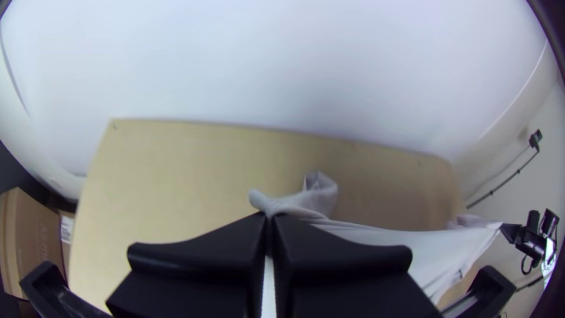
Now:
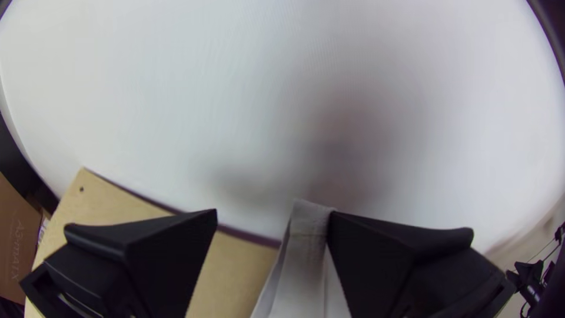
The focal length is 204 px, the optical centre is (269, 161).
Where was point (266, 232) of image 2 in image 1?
[211, 114]
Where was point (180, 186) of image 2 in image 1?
[168, 100]
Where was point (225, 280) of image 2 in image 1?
[195, 139]
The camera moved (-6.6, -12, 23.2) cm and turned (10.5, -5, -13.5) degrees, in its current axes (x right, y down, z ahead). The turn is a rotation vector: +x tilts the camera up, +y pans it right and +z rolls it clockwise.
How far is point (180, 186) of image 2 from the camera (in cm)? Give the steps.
In image 1: (168, 100)
Lens distortion: too large to triangulate
Depth by eye: about 17.3 cm
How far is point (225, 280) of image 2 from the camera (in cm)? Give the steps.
In image 1: (195, 139)
Lens distortion: too large to triangulate
Depth by eye: about 17.3 cm
